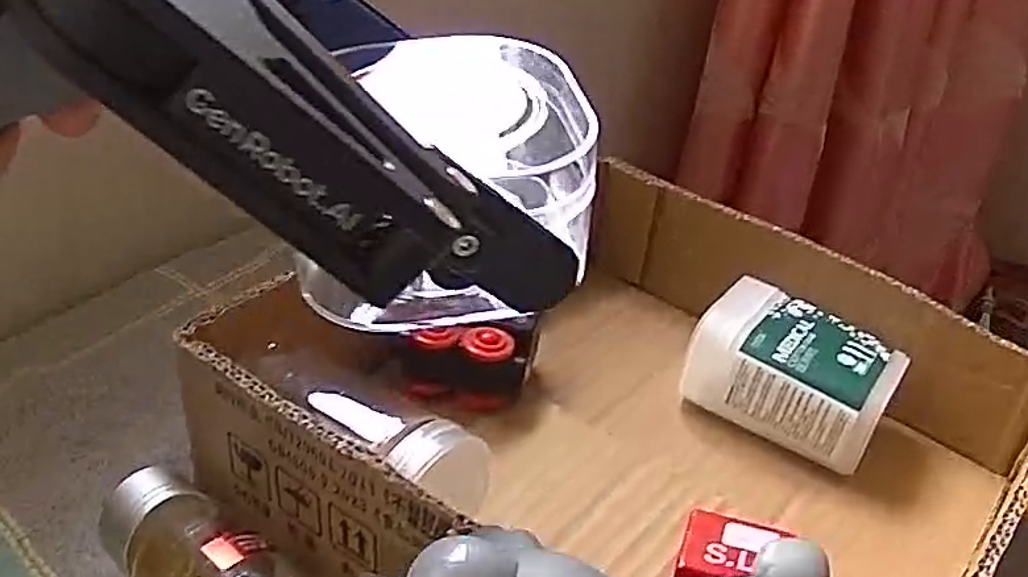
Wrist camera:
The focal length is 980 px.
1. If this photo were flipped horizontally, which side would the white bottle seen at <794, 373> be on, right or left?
left
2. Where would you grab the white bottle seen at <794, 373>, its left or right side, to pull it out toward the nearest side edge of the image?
right
